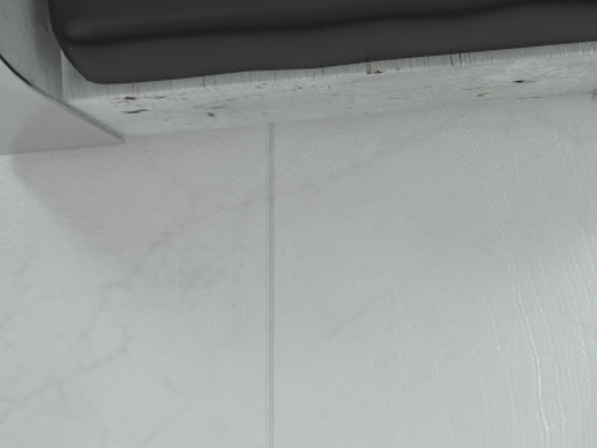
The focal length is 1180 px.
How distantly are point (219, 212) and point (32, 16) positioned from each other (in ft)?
1.43

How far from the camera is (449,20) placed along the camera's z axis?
0.91m

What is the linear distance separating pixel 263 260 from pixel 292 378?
14cm

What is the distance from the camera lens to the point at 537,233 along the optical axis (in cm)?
132

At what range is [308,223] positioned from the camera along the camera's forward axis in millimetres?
1333

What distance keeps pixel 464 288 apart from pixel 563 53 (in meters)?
0.38

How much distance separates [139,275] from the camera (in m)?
1.34

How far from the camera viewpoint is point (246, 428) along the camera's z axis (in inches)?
52.3

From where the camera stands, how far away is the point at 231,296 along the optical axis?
133cm

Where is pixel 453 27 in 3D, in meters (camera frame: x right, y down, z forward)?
(0.12, -0.16, 0.93)

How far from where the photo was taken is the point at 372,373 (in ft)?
4.35

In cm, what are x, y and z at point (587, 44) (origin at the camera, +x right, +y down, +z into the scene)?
(25, -16, 101)

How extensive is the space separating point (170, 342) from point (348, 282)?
0.21 meters

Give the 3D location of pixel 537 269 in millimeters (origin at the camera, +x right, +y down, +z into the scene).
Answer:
(271, 52, 1320)

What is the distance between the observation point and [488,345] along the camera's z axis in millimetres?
1320

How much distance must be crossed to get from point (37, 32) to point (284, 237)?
0.45 metres

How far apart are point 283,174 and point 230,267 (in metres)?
0.12

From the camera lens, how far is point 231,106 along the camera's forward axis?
1.15 metres
